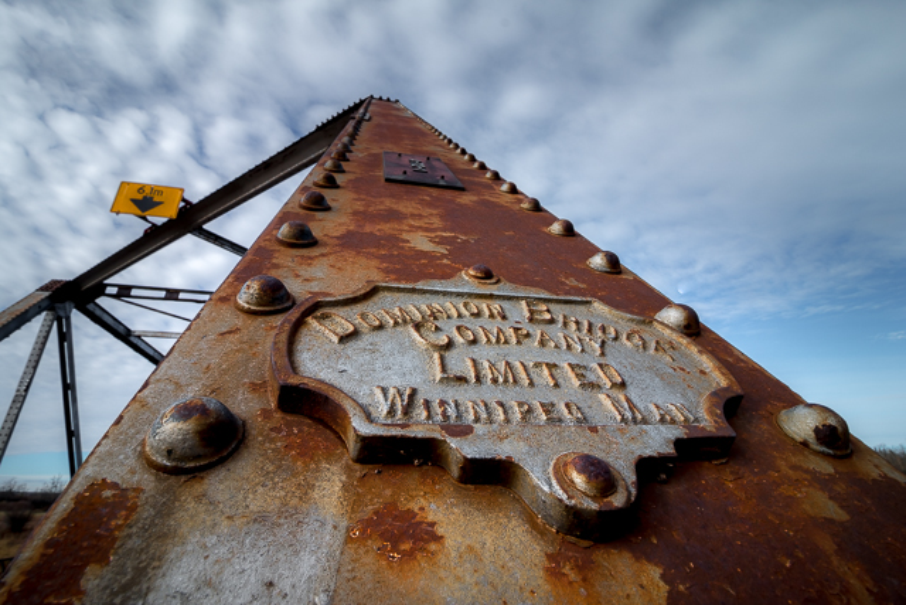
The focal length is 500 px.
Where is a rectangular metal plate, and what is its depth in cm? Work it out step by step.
Location: (418, 170)
Edge pixels: (384, 163), (465, 187)
Size in the image = √((465 - 384)² + (187 - 163)²) = 84 px
Actual size ≈ 17.0 cm
Distance = focal length × actual size / size in the image = 500 × 17.0 / 84 = 101.2 cm
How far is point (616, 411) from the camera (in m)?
0.376
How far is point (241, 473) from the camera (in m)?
0.317
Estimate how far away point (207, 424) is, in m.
0.319
